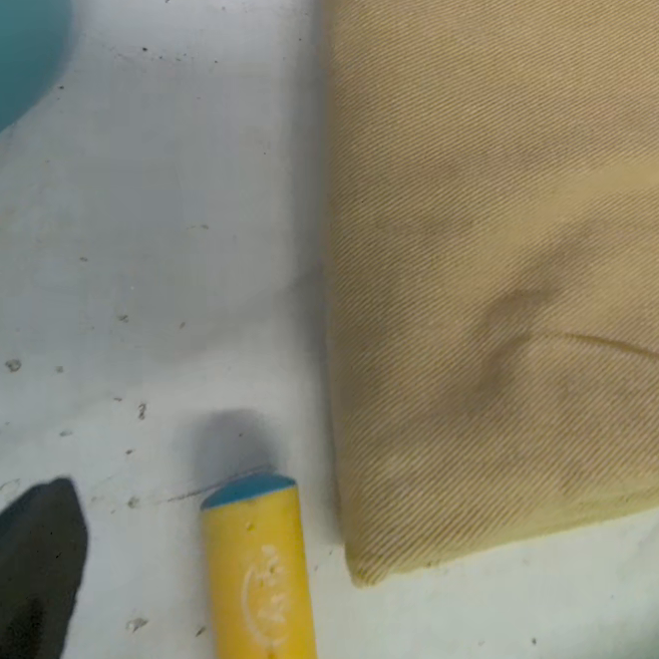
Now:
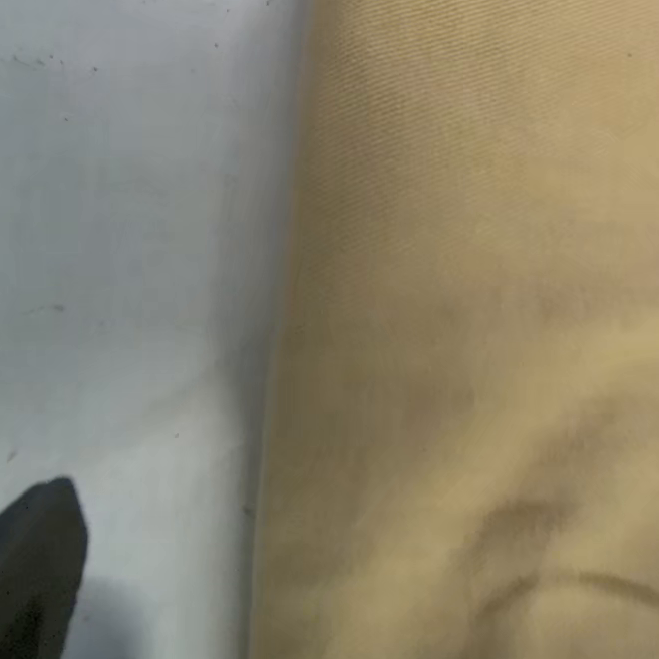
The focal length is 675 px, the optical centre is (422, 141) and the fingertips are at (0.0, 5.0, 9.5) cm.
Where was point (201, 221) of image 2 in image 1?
[296, 163]
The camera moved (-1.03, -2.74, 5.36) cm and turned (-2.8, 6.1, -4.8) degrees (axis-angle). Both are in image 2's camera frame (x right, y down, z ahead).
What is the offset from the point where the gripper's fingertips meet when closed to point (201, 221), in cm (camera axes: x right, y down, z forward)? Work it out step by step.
Match in image 1: (296, 163)
Lens distortion: small
With the camera's turn undone = (296, 163) rotated by (2.8, -6.1, 4.8) degrees = (220, 116)
Parallax in y = 116 − 221 = -105 px
Pixels from centre = 116 − 141 = -25 px
Depth = (focal length × move down − pixels from centre × move ahead) ÷ parallax = (675 × (-2.74) − (-25) × 5.36) ÷ (-105) = (-1849.5 − (-134)) ÷ (-105) = -1715.5 ÷ (-105) = 16.3 cm
Right of the camera = (x − centre x) × depth ÷ focal length = (201 − 422) × 16.3 ÷ 675 = -5.3 cm
Down from the camera = (y − centre y) × depth ÷ focal length = (221 − 141) × 16.3 ÷ 675 = 1.9 cm
Offset = (right, down, depth) − fingertips = (-5.3, 1.9, 16.3) − (0.0, 5.0, 9.5) = (-5.3, -3.1, 6.8) cm
Between the fingers? no
